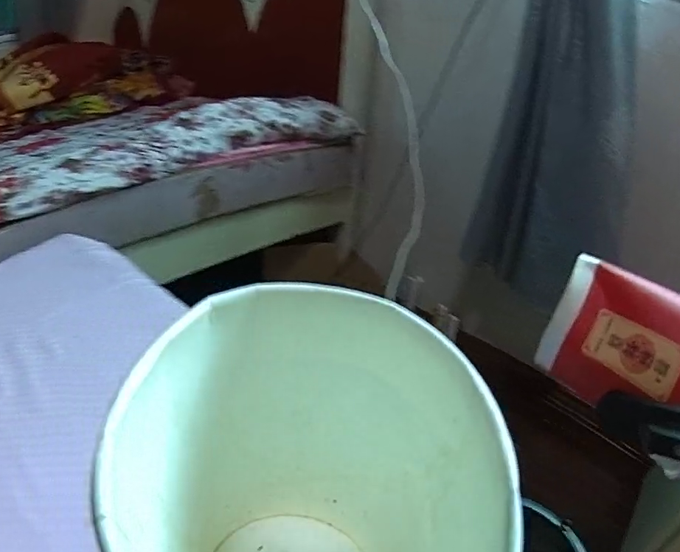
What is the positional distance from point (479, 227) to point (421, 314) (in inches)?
15.44

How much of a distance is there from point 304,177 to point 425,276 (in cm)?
38.5

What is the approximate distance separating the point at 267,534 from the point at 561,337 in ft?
0.417

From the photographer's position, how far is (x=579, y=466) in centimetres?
80.9

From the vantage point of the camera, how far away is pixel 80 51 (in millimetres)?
1201

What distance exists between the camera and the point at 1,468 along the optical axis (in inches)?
8.20

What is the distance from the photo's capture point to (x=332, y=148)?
3.299 feet

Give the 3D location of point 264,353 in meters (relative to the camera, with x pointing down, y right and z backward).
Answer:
(0.016, -0.015, -0.090)

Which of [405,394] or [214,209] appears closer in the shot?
[405,394]

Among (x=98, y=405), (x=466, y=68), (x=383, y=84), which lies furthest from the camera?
(x=383, y=84)

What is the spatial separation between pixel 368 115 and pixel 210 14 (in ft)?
2.219

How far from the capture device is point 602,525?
26.46 inches

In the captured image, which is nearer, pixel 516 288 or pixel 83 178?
pixel 83 178

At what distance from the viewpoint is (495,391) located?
39.57 inches

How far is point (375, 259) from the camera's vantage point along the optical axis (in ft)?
3.926

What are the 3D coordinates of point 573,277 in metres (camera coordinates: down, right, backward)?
(-0.003, 0.092, -0.162)

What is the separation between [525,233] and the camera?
2.442 ft
